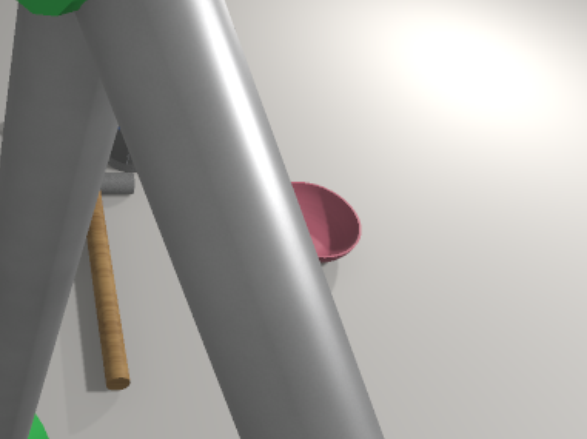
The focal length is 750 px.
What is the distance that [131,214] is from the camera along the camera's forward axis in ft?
3.045

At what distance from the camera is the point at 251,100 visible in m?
0.224

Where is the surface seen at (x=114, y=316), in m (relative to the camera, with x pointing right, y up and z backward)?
(-0.190, -0.103, -0.783)

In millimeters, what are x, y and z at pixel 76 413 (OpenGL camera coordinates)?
(-215, -192, -718)

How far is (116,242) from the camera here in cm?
88.9

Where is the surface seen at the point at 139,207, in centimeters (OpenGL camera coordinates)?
(-19.5, 1.6, -94.1)

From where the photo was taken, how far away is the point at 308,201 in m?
1.009

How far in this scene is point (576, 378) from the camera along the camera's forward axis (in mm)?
938

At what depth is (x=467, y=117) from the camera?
129.1cm

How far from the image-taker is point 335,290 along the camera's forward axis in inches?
36.68

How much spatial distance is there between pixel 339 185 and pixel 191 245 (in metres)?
0.865

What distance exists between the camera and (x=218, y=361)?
0.749 ft

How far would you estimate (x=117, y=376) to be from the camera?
0.731 m
